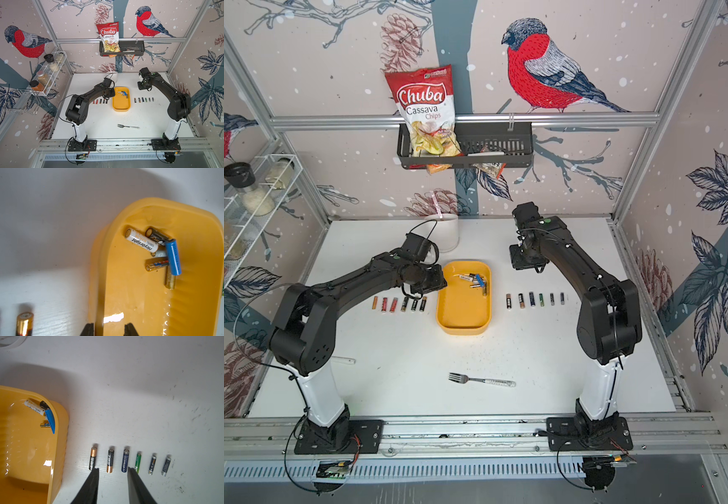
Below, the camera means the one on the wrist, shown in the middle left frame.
The gripper must shift which way to line up with the yellow storage box at pixel column 203, row 322, left or right?
=> Right
gripper pushed 20 millimetres where it points... still short of the yellow storage box at pixel column 203, row 322? (yes/no)
=> Yes
